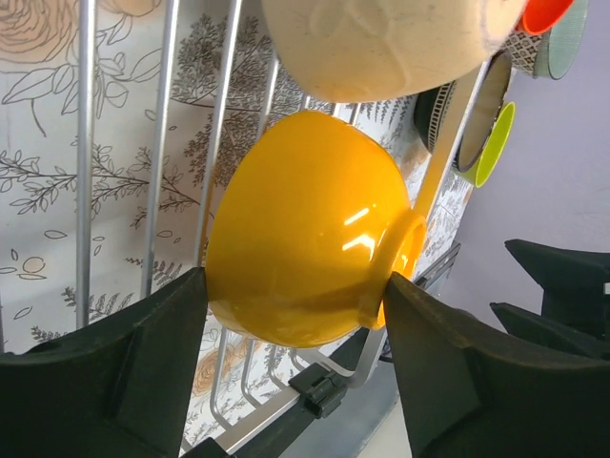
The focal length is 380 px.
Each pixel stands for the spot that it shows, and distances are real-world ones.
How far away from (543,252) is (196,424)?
332 mm

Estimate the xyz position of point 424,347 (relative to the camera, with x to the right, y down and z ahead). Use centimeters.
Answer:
(3.3, 3.0, 9.7)

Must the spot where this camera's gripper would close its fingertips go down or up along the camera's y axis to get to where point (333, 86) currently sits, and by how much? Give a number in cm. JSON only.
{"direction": "up", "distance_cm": 7.4}

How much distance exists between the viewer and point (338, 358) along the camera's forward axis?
1.615 ft

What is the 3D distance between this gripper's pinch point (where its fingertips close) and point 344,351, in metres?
0.383

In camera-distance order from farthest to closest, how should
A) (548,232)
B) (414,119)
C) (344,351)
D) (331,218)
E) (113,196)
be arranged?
(548,232) → (344,351) → (414,119) → (113,196) → (331,218)

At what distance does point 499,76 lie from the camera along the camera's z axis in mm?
356

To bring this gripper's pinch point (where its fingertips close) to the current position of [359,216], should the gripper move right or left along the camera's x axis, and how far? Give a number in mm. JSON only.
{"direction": "right", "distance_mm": 22}

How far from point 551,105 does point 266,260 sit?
28.96 inches

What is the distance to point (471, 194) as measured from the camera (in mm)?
777

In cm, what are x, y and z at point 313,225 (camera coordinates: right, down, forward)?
(0.5, -0.2, 12.2)

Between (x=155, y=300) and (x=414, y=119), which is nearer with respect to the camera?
(x=155, y=300)

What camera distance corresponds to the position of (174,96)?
0.537ft

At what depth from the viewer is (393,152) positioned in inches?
14.37

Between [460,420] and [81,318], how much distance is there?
0.152 metres

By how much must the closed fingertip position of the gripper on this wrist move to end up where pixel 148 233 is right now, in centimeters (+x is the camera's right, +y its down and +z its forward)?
(-6.9, -1.8, 2.5)

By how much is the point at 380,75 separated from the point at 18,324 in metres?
0.171

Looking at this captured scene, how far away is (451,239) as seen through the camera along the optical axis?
75.3cm

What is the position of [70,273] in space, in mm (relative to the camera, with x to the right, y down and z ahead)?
(-97, 17, 158)

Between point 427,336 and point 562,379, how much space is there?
0.162 feet

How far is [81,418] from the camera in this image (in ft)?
0.213

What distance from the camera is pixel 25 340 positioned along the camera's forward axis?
15.5 centimetres

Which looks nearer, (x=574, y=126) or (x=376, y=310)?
(x=376, y=310)

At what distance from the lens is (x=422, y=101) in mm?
351

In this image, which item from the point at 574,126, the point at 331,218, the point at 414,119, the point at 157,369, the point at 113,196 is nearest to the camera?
the point at 157,369
